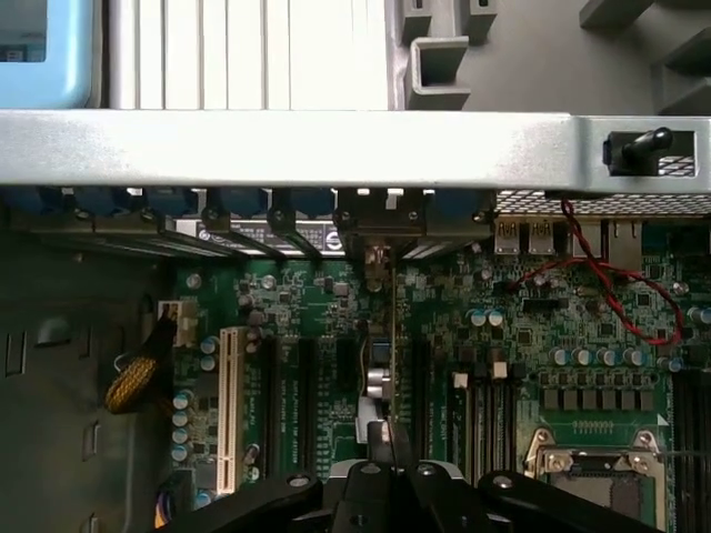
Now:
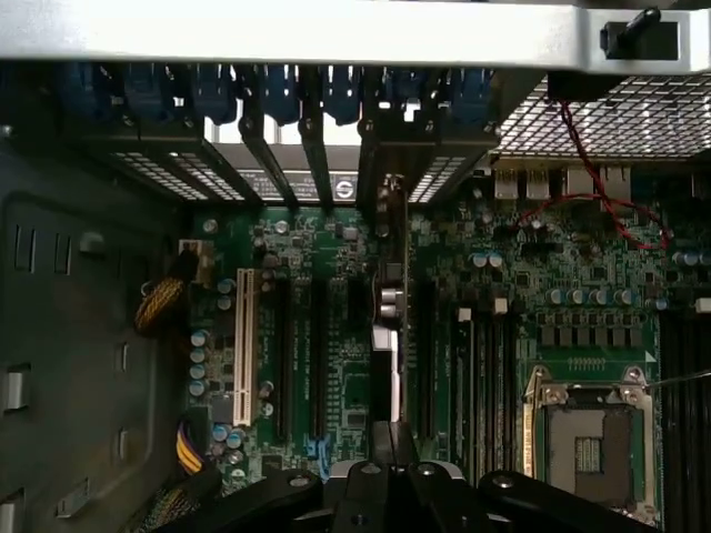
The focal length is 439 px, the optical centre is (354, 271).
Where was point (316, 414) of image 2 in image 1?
hidden
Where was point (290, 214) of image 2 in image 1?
[277, 268]
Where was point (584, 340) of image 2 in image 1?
[591, 403]
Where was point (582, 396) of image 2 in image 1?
[588, 463]
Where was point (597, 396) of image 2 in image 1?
[604, 463]
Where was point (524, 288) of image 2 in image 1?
[527, 346]
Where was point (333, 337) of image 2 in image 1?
[323, 397]
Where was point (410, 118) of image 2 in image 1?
[392, 205]
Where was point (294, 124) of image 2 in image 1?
[263, 215]
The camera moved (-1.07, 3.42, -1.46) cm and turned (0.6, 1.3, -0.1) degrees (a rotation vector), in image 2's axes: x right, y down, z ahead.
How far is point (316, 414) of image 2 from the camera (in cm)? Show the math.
Match in image 1: hidden, so can't triangulate
Depth ≈ 24.8 cm
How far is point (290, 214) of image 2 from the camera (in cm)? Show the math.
Match in image 1: (277, 268)
Lens distortion: small
Without the rotation = (277, 268) rotated by (-0.6, -1.3, 0.1) degrees = (267, 272)
Disparity in y = 272 - 214 = 58 px
Pixels from centre = 272 - 271 = 1 px
Depth = (focal length × move down - pixels from centre × move ahead) / disparity = (439 × 3.42 - 1 × (-1.46)) / 58 = (1501.38 - (-1.46)) / 58 = 1502.84 / 58 = 25.9 cm
